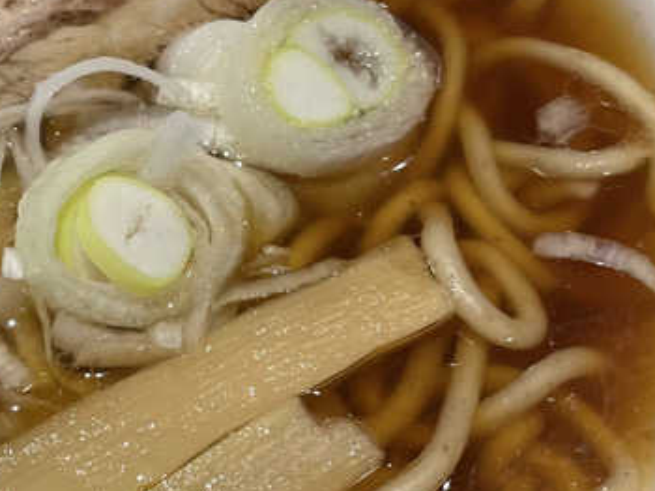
What depth does the camera see the sliced green onion at pixel (305, 81) at? In centimetres, please.
Answer:
26.9 centimetres
how far between the bamboo shoot strip at pixel (173, 411) and the sliced green onion at pixel (305, 81)
In centimetres, please.
Answer:
5.0 centimetres
Is it more than 58 centimetres from the camera to the point at (223, 342)?
Answer:
no
What distance is the bamboo shoot strip at pixel (173, 411) from the camera at? In centimetres, please.
Answer:
25.0 centimetres
